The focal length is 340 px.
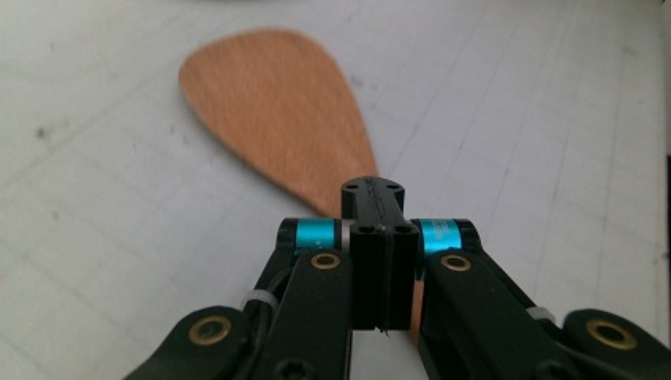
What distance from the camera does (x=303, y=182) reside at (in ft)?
0.46

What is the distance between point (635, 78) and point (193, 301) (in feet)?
0.92

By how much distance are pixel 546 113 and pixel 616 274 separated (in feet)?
0.30

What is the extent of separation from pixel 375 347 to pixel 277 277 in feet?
0.20

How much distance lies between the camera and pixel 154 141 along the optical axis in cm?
15.0

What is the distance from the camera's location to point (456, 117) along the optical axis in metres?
0.18

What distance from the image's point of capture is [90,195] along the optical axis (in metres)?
0.13

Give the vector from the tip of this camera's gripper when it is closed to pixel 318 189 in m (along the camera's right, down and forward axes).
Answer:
(-0.016, -0.008, 0.024)

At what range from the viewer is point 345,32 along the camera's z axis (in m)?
0.21

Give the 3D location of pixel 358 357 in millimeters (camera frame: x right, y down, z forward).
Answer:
(8, 55, 113)

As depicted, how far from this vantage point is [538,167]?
0.17 meters

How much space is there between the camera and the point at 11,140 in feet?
0.47

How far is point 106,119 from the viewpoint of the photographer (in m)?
0.15

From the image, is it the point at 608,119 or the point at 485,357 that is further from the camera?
the point at 608,119

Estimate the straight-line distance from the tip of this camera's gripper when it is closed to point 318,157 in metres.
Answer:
0.04

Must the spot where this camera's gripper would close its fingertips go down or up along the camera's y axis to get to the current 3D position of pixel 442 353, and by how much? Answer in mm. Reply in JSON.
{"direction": "down", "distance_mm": 24}

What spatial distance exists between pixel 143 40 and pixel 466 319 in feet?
0.68

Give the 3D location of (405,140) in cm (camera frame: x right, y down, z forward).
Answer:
(3.4, -2.4, 16.6)

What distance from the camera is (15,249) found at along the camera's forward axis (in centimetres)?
11.9

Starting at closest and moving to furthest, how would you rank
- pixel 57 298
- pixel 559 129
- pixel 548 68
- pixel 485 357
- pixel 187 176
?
pixel 485 357, pixel 57 298, pixel 187 176, pixel 559 129, pixel 548 68

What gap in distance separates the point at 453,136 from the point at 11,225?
18.6 centimetres

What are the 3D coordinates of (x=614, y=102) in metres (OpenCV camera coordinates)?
(0.164, -0.052, 0.200)

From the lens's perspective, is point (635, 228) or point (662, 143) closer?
point (635, 228)

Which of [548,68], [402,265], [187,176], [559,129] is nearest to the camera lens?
[402,265]

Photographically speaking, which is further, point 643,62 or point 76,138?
point 643,62

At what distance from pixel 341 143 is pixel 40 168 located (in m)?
0.12

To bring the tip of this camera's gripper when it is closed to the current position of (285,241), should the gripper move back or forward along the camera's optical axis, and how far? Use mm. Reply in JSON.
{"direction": "back", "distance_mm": 34}
